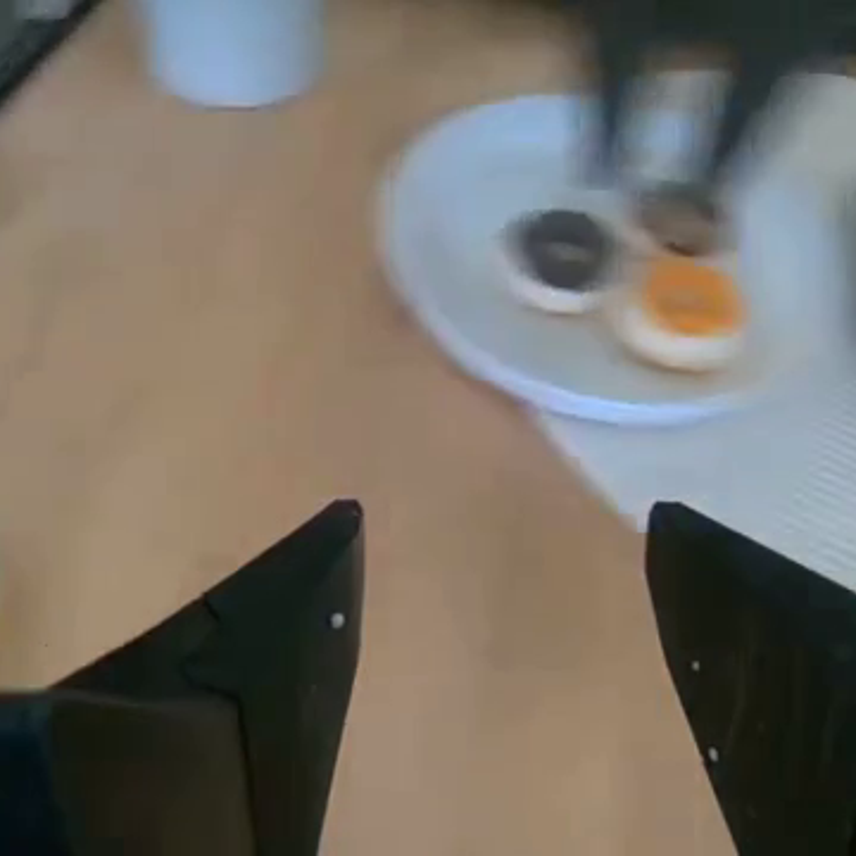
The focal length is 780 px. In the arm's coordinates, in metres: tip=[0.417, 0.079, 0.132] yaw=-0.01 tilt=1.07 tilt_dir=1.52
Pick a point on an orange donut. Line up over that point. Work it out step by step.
Orange donut: at (693, 298)
Going straight down, the gripper lands at: (428, 813)
Offset right in the picture ≈ 0.102 m
Offset up in the picture ≈ 0.180 m
Picture right, in the arm's axes = (cos(yaw), sin(yaw)) = (cos(-0.01), sin(-0.01)) = (1.000, -0.010)
Picture up, in the arm's axes = (-sin(yaw), cos(yaw)) = (0.010, 1.000)
Move = offset right · picture right + offset up · picture up = 0.102 · (1.000, -0.010) + 0.180 · (0.010, 1.000) = (0.104, 0.179) m
Goal = tip + move = (0.417, 0.079) + (0.104, 0.179) = (0.521, 0.258) m
Distance to move = √(0.104² + 0.179²) = 0.207 m
Lined up to begin with (within 0.02 m)? 0.207 ≥ 0.02, so no
